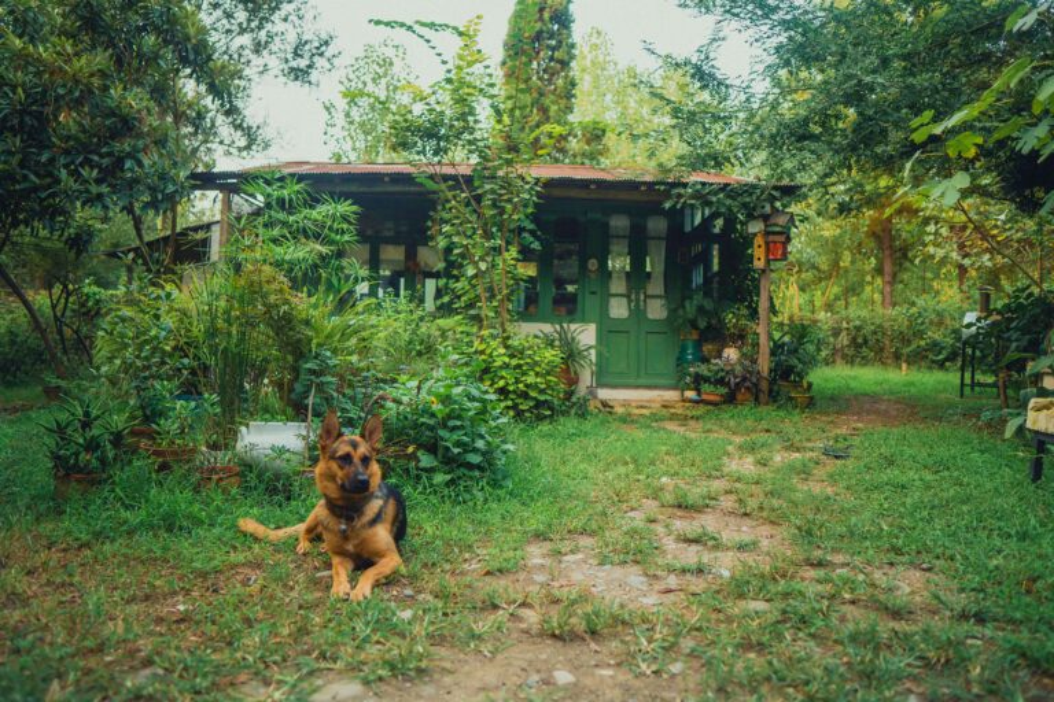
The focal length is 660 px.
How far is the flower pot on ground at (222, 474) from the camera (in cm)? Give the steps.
Edges: (198, 476), (240, 476)
True size ~ 25.8 cm
Size in pixels = 240 - 198 = 42 px
Depth = focal length * true size / size in pixels = 660 * 25.8 / 42 = 405.4 cm
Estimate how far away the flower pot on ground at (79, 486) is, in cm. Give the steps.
Edges: (54, 486), (102, 481)
True size ~ 28.4 cm
Size in pixels = sqrt((102 - 54)**2 + (486 - 481)**2) = 48 px
Depth = focal length * true size / size in pixels = 660 * 28.4 / 48 = 390.5 cm
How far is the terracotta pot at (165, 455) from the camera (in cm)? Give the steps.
Edges: (140, 449), (197, 453)
True size ~ 35.5 cm
Size in pixels = sqrt((197 - 140)**2 + (453 - 449)**2) = 57 px
Depth = focal length * true size / size in pixels = 660 * 35.5 / 57 = 411.1 cm
